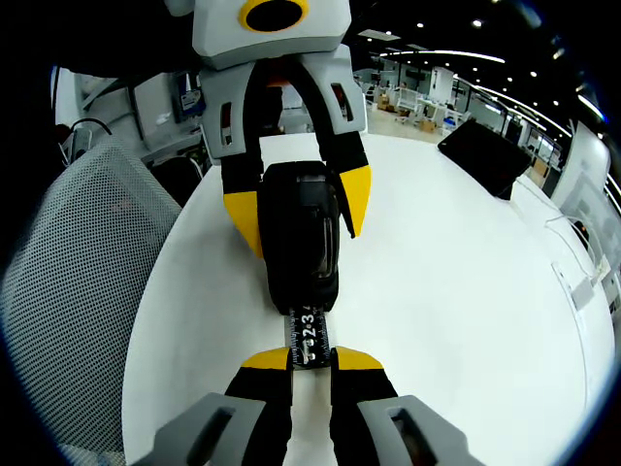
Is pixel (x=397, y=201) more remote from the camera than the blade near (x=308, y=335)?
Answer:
yep
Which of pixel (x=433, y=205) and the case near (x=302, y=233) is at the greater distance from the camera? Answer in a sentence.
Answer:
Measured from the camera, the farther of pixel (x=433, y=205) and the case near (x=302, y=233) is pixel (x=433, y=205).
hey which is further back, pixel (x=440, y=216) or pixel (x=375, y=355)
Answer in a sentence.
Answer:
Depth comparison of pixel (x=440, y=216) and pixel (x=375, y=355): the farther is pixel (x=440, y=216).
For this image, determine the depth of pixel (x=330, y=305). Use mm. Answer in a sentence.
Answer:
The estimated depth of pixel (x=330, y=305) from the camera is 140 millimeters.
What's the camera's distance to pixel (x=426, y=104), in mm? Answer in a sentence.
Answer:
Pixel (x=426, y=104) appears at a camera distance of 2824 millimeters.
